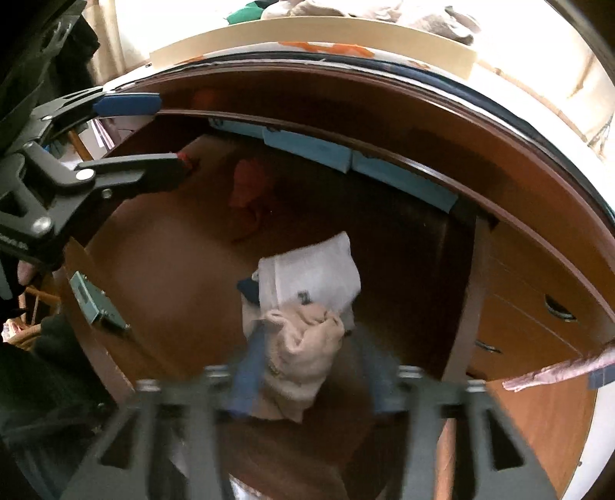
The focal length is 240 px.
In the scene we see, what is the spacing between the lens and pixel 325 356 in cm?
10.8

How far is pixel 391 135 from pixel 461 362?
135 mm

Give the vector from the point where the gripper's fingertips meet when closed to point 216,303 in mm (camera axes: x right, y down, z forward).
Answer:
(-74, -3, 50)

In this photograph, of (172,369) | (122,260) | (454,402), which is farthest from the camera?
(122,260)

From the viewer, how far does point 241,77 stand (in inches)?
5.24

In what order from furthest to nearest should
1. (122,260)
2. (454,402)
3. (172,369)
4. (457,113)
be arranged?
(122,260) > (172,369) > (457,113) > (454,402)

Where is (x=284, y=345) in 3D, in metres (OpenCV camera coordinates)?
(-0.010, 0.038, 0.103)

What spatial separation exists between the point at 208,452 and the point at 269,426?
0.105m

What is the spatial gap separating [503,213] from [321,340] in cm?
14.7

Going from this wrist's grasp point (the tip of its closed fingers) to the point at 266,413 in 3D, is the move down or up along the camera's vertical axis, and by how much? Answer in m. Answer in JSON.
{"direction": "down", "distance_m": 0.055}

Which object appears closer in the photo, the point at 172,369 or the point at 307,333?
the point at 307,333

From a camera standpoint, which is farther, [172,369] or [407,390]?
[172,369]

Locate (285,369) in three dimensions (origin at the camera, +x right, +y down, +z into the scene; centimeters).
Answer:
(-1.0, 5.1, 10.6)

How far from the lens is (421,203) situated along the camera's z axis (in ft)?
0.760

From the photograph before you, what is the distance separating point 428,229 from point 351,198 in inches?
3.37

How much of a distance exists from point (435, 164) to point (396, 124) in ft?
0.117

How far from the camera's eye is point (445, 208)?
223 millimetres

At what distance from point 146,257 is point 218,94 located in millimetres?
172

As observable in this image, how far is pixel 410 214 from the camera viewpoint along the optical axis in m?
0.223

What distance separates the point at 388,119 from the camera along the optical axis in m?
0.118

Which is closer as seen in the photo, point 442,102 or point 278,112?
point 442,102

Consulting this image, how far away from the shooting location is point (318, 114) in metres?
0.139

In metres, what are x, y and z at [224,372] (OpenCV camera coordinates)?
(-0.031, 0.042, 0.078)

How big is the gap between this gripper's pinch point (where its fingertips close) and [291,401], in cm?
4.3

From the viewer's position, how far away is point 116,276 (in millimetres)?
191

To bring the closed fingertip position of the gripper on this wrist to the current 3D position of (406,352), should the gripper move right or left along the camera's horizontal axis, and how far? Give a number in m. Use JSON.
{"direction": "right", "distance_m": 0.071}

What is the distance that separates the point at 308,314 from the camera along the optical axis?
11.2 centimetres
